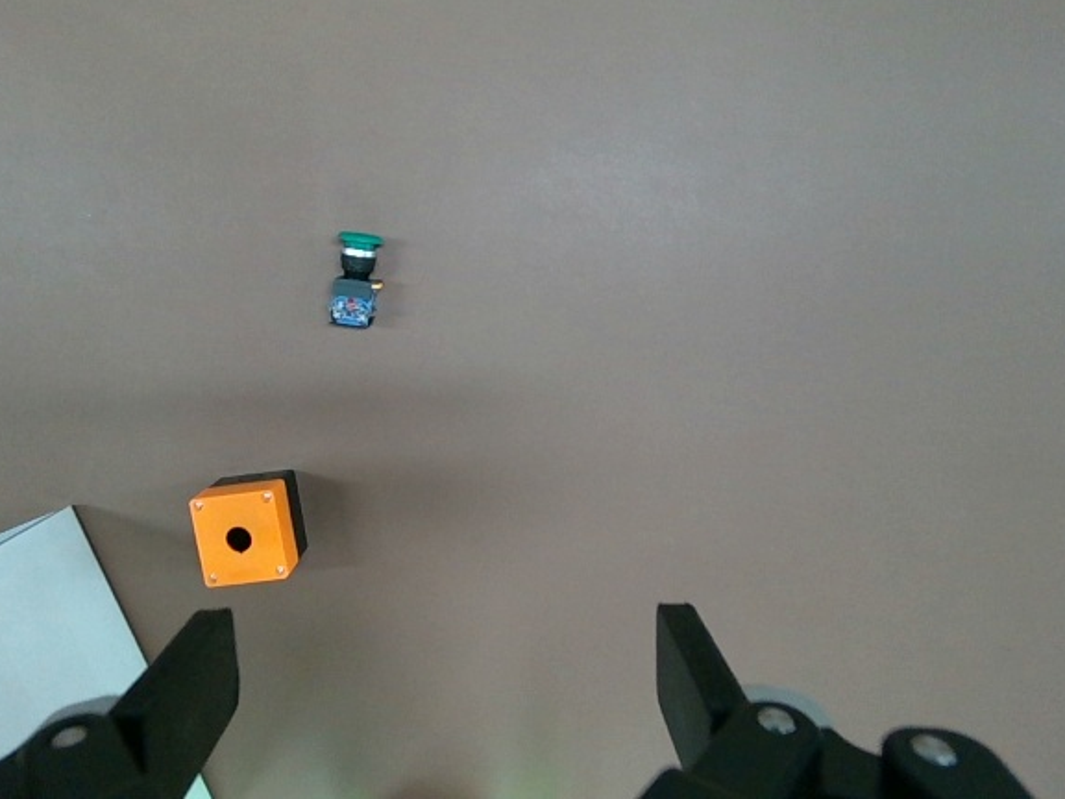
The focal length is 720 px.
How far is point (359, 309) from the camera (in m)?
0.603
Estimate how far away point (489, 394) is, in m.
0.635
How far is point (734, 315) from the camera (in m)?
0.621
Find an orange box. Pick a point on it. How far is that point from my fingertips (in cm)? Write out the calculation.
Where the fingertips would meet: at (447, 618), depth ≈ 16.4 cm
Orange box: at (250, 529), depth ≈ 58.9 cm
Forward = object depth - fingertip depth = 58.9 - 16.4 = 42.5 cm
Right of the fingertips ≈ -19.1 cm
Down from the fingertips ≈ 8.2 cm
Straight-line distance = sqrt(forward^2 + right^2 + down^2) = sqrt(42.5^2 + (-19.1)^2 + 8.2^2) = 47.3 cm
